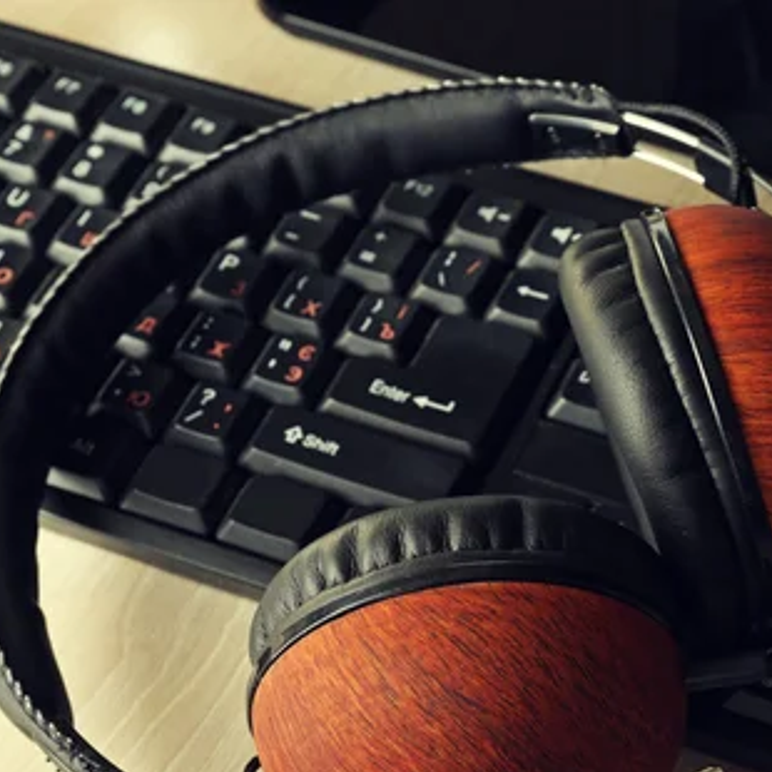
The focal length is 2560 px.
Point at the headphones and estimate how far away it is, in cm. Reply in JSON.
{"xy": [484, 603], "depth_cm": 45.0}
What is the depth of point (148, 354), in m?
0.562
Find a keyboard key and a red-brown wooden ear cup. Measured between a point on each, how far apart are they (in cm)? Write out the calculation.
Keyboard key: at (349, 459), depth ≈ 53.7 cm
Red-brown wooden ear cup: at (464, 668), depth ≈ 44.8 cm
Difference in the image plane ≈ 4.7 cm
Depth difference = 53.7 − 44.8 = 8.9 cm
Distance = √(difference in the image plane² + depth difference²) = √(4.7² + 8.9²) = 10.1 cm
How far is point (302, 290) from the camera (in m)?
0.566
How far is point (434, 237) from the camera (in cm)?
57.7
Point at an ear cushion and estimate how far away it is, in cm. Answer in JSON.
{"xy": [454, 561], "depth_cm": 45.3}
